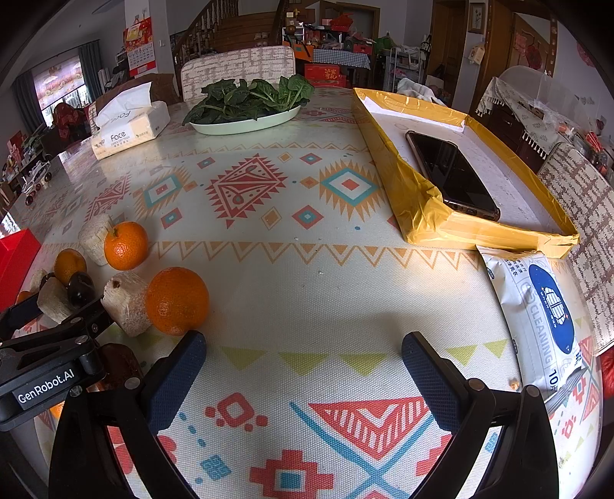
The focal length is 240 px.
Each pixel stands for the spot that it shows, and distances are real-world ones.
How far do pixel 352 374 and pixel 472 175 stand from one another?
0.803 feet

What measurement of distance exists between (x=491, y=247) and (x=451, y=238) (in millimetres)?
41

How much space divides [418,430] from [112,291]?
173 millimetres

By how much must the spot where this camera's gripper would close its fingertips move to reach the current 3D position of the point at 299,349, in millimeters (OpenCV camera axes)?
(-3, 6, -14)

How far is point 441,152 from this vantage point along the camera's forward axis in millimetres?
227

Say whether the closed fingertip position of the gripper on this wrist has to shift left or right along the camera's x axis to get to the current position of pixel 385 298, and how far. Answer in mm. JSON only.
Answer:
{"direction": "right", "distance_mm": 47}

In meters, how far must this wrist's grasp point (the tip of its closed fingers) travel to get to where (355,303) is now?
0.032

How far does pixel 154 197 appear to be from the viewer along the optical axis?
19.6cm

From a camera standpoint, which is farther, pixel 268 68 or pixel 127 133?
pixel 268 68

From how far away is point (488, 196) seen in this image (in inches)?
7.02

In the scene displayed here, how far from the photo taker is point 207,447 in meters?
0.082

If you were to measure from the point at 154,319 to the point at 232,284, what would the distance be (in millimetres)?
53

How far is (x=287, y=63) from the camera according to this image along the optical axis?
59.0 centimetres

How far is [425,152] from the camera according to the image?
0.223 m

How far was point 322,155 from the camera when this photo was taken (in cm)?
23.0

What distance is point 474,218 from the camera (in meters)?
0.118

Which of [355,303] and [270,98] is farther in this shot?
[270,98]

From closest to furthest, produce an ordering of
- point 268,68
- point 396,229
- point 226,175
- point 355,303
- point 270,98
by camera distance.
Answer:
point 355,303 → point 396,229 → point 226,175 → point 270,98 → point 268,68

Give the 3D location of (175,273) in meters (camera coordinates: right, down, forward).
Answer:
(-0.064, 0.004, 0.106)

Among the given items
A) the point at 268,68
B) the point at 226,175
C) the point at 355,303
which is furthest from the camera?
the point at 268,68

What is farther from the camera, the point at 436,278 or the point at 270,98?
the point at 270,98

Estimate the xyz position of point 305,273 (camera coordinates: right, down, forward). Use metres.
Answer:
(0.001, 0.005, 0.142)

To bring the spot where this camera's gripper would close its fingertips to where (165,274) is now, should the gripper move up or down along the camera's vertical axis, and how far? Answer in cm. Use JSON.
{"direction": "up", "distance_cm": 3.2}

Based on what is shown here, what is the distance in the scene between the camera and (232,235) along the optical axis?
0.162 meters

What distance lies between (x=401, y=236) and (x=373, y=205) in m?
0.036

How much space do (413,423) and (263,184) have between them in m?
0.206

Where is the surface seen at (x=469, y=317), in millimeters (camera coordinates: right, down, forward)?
(107, 33, 122)
